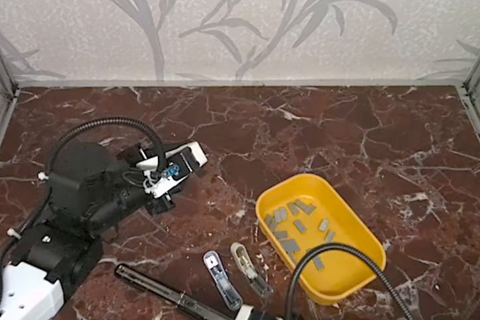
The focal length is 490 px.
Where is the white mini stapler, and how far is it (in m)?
(248, 266), 0.907 m
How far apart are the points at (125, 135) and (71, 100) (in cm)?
18.5
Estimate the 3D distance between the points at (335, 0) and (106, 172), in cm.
74.6
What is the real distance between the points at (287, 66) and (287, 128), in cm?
18.8
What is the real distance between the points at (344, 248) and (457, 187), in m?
0.573
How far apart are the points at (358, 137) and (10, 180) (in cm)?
78.8
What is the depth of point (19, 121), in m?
1.168
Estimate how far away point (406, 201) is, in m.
1.027
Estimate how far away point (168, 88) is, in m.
1.244
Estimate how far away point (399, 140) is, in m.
1.135
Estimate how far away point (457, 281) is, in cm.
91.6
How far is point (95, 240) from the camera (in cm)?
57.4
